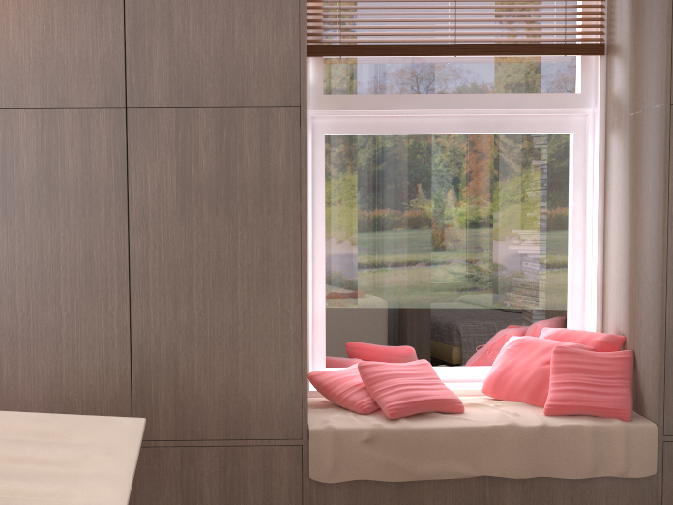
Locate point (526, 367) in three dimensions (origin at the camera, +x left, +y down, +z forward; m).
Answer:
(-0.85, 0.51, 3.87)

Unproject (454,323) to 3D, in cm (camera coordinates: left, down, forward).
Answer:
(-57, 34, 417)

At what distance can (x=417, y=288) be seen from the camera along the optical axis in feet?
13.6

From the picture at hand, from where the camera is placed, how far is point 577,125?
164 inches

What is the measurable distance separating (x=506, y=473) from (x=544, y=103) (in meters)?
1.72

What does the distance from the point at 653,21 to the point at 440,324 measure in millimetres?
1607

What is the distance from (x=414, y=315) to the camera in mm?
4160

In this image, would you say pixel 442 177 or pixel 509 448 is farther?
pixel 442 177

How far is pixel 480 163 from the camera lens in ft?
13.6

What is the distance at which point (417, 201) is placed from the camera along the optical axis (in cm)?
414

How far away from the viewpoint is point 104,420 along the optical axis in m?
2.56

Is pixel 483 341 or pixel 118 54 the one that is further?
pixel 483 341

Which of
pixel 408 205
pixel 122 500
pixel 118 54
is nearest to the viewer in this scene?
pixel 122 500

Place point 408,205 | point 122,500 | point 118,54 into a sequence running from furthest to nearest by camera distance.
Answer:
1. point 408,205
2. point 118,54
3. point 122,500

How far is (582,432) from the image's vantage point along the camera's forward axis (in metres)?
3.48

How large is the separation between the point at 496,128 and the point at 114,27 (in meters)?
1.84

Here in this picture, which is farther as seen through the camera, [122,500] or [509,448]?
[509,448]

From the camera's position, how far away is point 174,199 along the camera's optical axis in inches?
132

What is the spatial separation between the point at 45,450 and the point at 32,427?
9cm

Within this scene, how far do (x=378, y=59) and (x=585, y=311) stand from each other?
5.11 ft

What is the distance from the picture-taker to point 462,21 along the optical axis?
3.98 meters

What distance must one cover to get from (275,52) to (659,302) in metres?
1.82

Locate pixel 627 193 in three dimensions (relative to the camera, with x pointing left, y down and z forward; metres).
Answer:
(-1.26, -0.25, 3.82)
